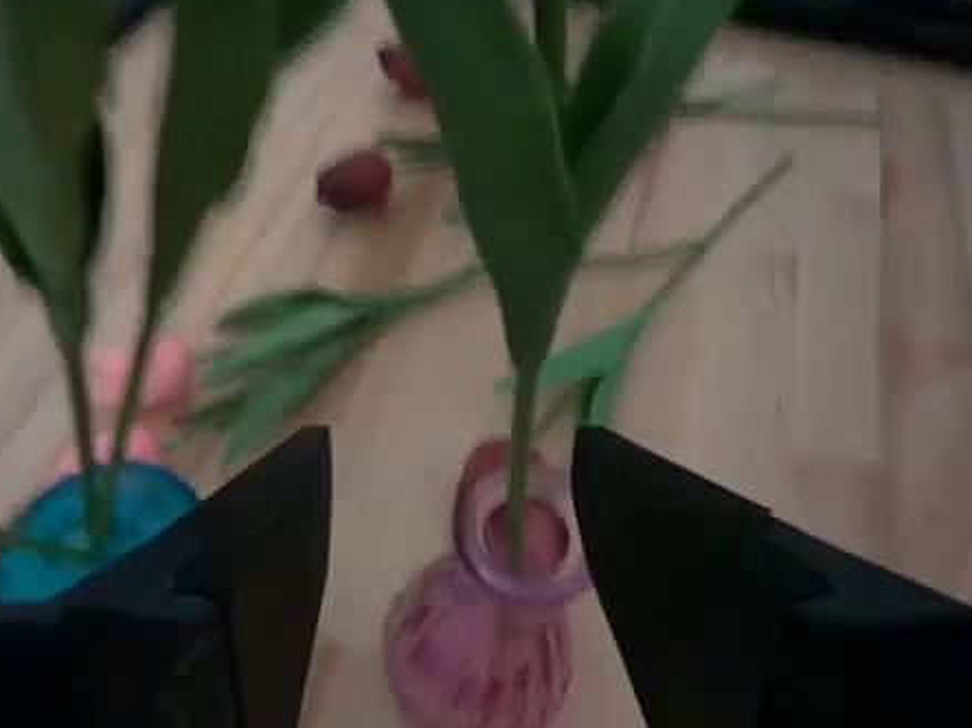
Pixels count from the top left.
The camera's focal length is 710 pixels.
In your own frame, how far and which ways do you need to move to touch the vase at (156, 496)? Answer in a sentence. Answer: Expressed in the hand's own frame, the displacement to the vase at (156, 496) is 0.09 m left, 0.07 m down and 0.10 m forward.
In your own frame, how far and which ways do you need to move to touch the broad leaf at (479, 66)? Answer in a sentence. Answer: Expressed in the hand's own frame, the displacement to the broad leaf at (479, 66) is 0.00 m right, 0.06 m up and 0.00 m forward.
